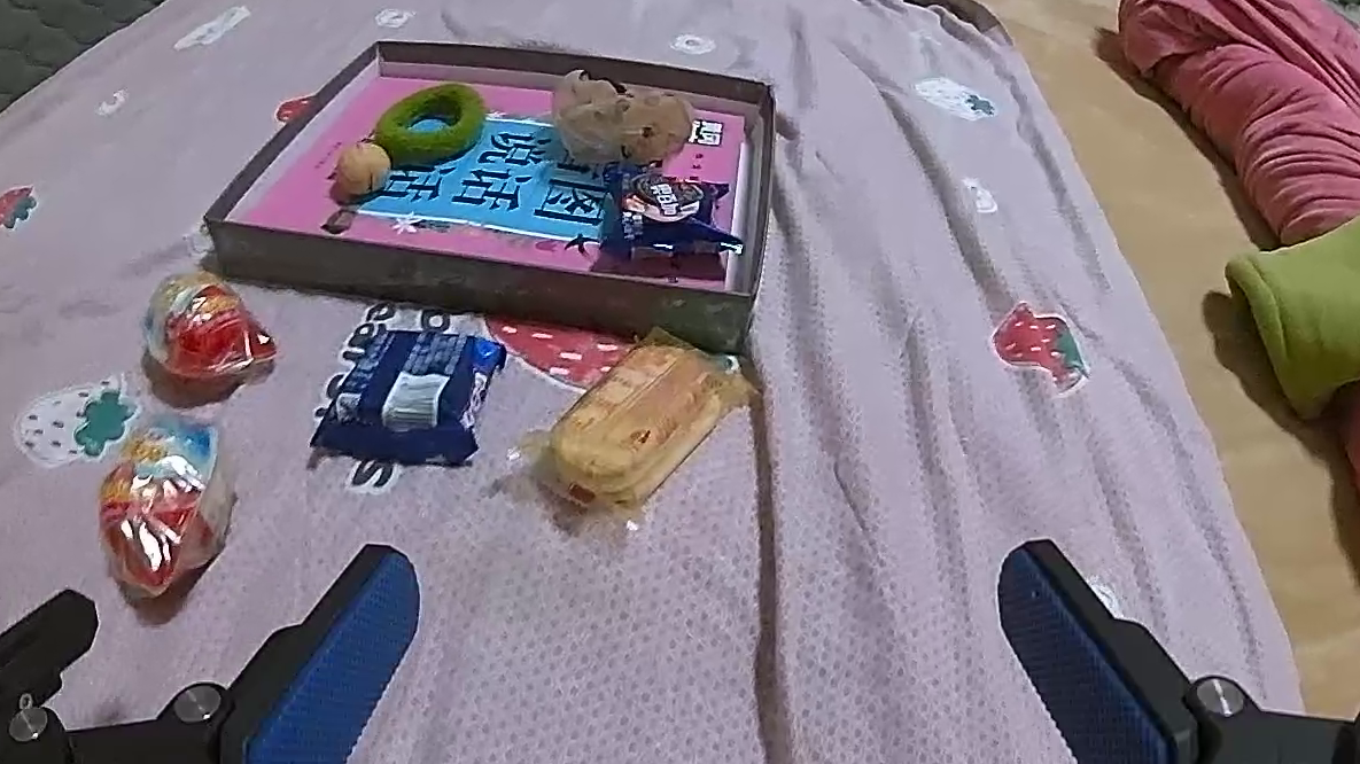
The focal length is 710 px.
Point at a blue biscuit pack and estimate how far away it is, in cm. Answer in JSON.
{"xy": [409, 399], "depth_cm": 25.2}
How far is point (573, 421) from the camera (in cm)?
25.5
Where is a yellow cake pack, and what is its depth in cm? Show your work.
Position in the image: (638, 421)
Opposite edges: (599, 381), (679, 466)
Apparent span = √((679 − 599)² + (466 − 381)²) = 117 px
Physical span ≈ 4.5 cm
Distance = focal length × physical span ÷ apparent span = 710 × 4.5 ÷ 117 = 27.3 cm
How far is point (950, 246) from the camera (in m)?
0.41
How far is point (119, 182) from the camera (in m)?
0.34
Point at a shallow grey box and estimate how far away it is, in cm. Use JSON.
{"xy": [489, 272], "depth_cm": 31.6}
